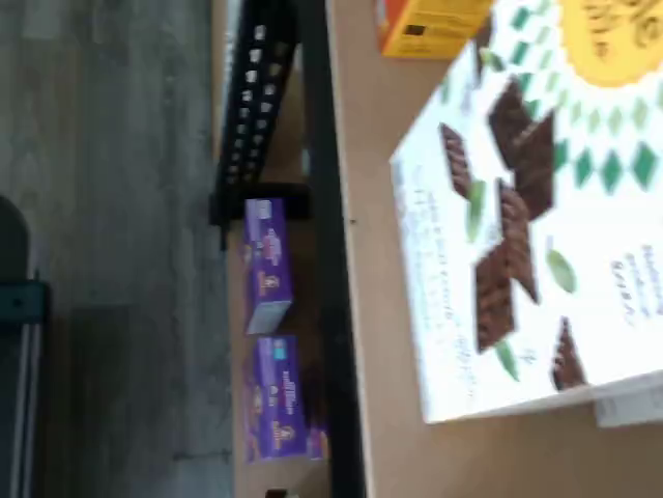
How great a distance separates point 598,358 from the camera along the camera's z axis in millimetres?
177

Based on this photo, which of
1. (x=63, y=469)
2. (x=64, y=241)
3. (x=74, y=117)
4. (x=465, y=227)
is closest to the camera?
(x=465, y=227)

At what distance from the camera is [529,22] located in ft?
0.68

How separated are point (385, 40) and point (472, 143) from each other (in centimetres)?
14.2

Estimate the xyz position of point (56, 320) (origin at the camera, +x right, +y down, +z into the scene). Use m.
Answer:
(-0.430, 0.090, 0.952)

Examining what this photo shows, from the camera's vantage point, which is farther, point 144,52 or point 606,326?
point 144,52

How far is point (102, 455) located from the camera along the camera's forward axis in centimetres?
90.4

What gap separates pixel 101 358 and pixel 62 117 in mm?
420

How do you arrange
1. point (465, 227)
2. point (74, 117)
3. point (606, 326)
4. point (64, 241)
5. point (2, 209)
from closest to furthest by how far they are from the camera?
point (606, 326) < point (465, 227) < point (2, 209) < point (64, 241) < point (74, 117)

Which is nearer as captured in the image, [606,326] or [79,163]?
[606,326]

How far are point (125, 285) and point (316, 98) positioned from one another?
2.292 ft

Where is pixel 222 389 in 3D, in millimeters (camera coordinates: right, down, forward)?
(-185, 201, 976)

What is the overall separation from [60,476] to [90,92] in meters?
0.63

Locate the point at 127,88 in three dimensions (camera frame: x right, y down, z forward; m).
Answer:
(-0.376, -0.303, 1.113)

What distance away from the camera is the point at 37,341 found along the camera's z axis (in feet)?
2.27

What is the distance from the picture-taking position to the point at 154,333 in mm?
979

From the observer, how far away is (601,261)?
173 millimetres

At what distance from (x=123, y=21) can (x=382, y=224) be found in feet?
3.35

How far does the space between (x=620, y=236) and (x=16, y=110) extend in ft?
3.62

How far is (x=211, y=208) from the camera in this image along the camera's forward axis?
102.0cm

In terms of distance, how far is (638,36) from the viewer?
6.26 inches

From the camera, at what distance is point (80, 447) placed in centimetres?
90.1
